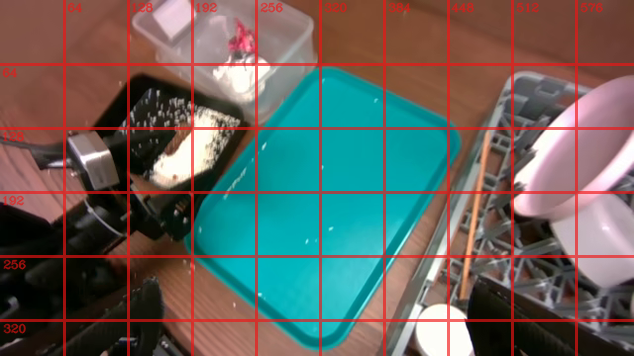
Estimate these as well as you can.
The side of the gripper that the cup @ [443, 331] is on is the right.
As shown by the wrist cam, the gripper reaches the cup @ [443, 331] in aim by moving down.
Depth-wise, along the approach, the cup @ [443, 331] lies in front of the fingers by 16.4 centimetres.
